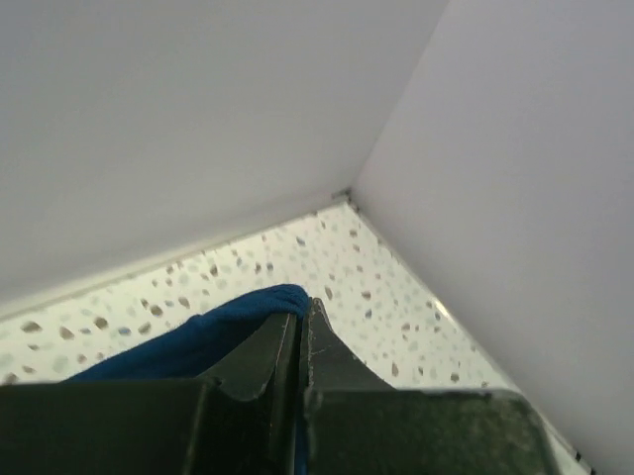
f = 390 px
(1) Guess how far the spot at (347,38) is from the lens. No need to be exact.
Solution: 53cm
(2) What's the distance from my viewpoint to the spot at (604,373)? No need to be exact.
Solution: 61cm
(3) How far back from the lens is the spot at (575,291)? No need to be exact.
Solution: 61cm
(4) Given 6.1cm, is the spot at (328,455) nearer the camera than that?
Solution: Yep
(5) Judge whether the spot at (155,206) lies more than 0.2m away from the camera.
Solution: Yep
